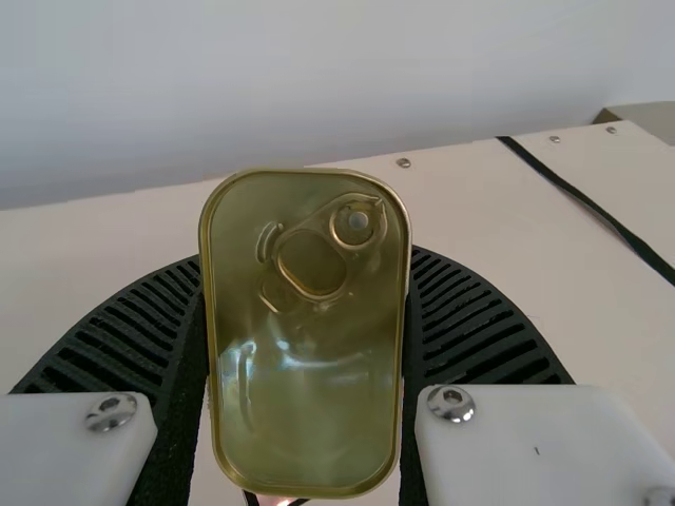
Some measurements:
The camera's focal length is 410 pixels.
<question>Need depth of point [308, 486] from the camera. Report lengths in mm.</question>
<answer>110</answer>
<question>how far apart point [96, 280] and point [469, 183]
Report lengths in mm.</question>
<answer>333</answer>
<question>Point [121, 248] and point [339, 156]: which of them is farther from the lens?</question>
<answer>point [339, 156]</answer>
